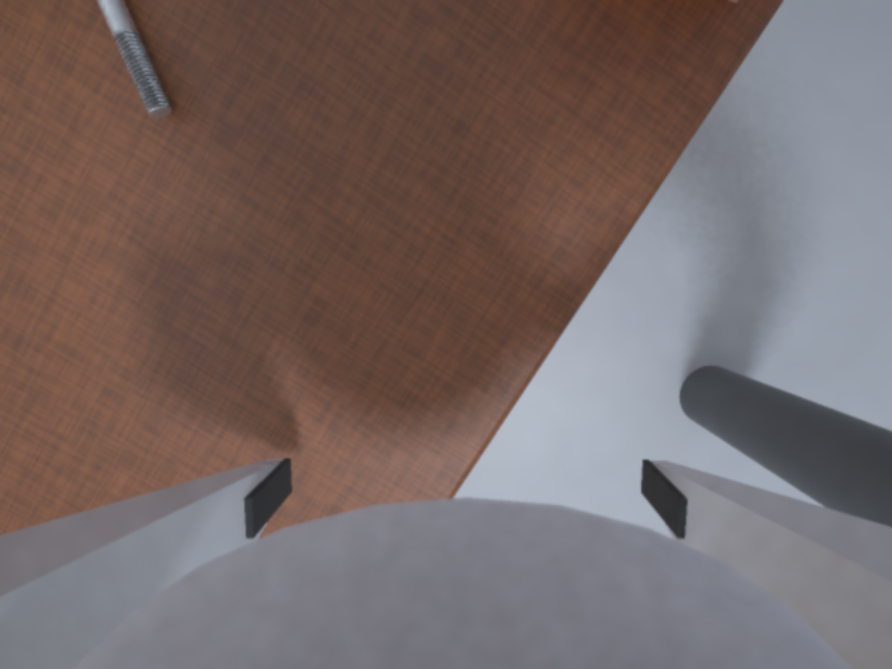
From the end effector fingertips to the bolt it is 13.5 cm.
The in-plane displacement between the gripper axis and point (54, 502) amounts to 12.2 cm to the left and 1.3 cm down.
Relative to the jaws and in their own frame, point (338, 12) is 3.3 cm to the left, 12.0 cm up and 1.5 cm forward.
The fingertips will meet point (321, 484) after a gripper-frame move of 4.3 cm to the left, 0.8 cm down and 1.6 cm forward.
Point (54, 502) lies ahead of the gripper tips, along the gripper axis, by 1.5 cm.
